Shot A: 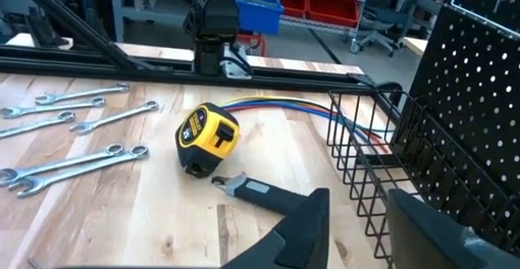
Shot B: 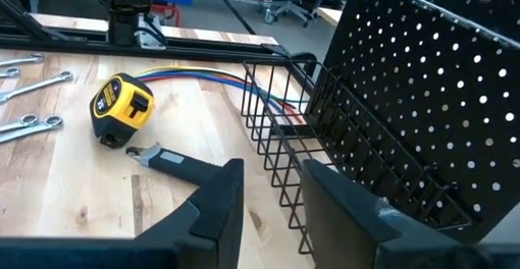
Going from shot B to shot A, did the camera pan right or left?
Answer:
Left.
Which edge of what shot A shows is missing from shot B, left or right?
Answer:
Left.
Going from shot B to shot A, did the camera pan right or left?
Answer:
Left.
